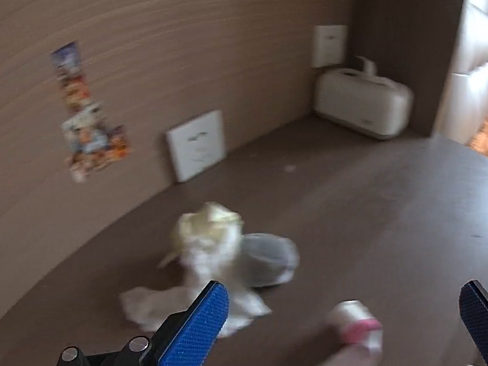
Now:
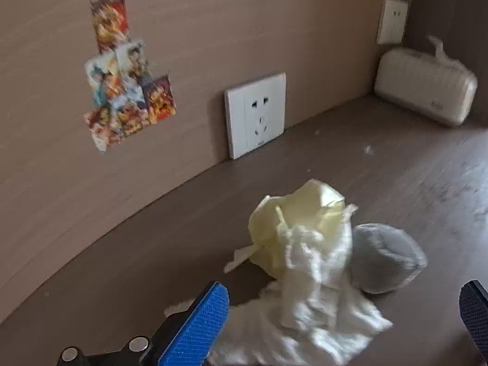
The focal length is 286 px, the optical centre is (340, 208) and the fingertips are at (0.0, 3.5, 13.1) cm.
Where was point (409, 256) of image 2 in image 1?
[276, 258]
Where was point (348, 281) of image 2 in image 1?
[236, 276]
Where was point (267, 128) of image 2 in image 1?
[207, 155]
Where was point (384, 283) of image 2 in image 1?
[259, 279]
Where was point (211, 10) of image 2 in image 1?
[149, 71]
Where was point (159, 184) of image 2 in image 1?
[124, 204]
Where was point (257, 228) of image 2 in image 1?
[174, 237]
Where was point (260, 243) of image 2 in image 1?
[178, 247]
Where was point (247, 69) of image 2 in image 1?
[184, 111]
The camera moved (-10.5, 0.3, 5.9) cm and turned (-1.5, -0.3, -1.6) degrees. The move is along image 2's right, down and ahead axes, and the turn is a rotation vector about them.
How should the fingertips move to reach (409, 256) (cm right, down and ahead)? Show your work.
In image 1: (276, 258)
Lens distortion: small
Corrected for the turn = (276, 258) rotated by (1.5, 0.3, 1.6) degrees = (277, 248)
Parallax in x = 277 - 409 = -132 px
Pixels from centre = 277 - 340 = -63 px
Depth = (focal length * move right - pixels from centre * move ahead) / parallax = (286 * (-10.5) - (-63) * 5.9) / (-132) = (-3003 - (-371.7)) / (-132) = -2631.3 / (-132) = 19.9 cm
Right of the camera: about 5.0 cm
Down from the camera: about 3.5 cm
Offset = (right, down, depth) - fingertips = (5.0, 3.5, 19.9) - (0.0, 3.5, 13.1) = (5.0, 0.0, 6.8) cm
Between the fingers? no
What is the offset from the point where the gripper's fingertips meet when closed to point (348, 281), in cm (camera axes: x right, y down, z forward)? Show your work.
In image 1: (236, 276)
Lens distortion: too large to triangulate
Depth: about 19.7 cm
Right of the camera = (x - centre x) * depth / focal length = (348 - 340) * 19.7 / 286 = 0.6 cm
Down from the camera = (y - centre y) * depth / focal length = (281 - 208) * 19.7 / 286 = 5.0 cm
Offset = (right, down, depth) - fingertips = (0.6, 5.0, 19.7) - (0.0, 3.5, 13.1) = (0.6, 1.5, 6.6) cm
Between the fingers? no
